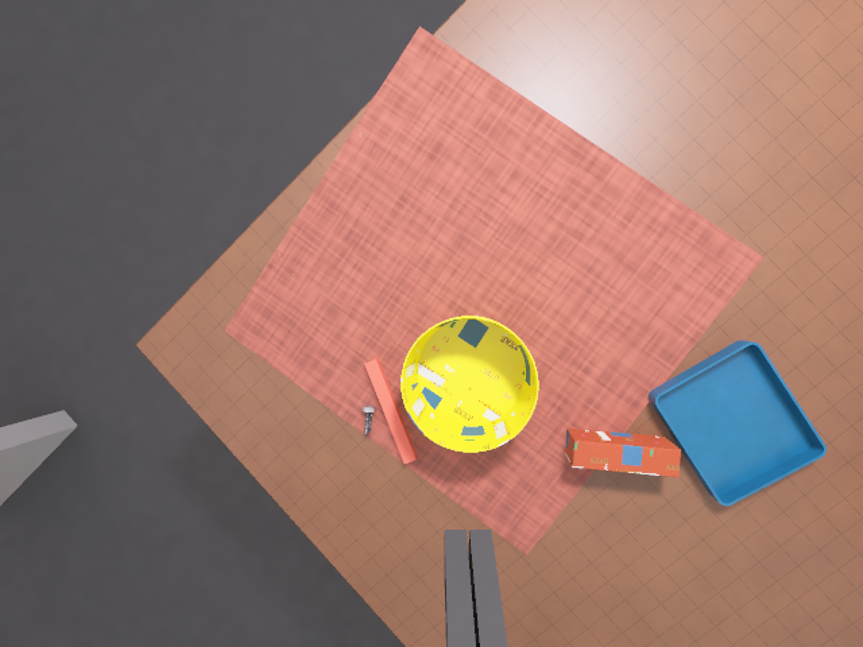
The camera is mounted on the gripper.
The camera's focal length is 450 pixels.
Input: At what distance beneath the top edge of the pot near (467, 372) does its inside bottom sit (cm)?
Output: 6.8
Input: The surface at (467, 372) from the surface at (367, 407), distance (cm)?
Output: 11.5
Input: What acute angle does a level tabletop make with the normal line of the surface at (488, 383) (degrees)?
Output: 90
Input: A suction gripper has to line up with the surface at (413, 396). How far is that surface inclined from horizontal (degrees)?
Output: 86
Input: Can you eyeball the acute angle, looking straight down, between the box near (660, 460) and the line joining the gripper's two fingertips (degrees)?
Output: 3
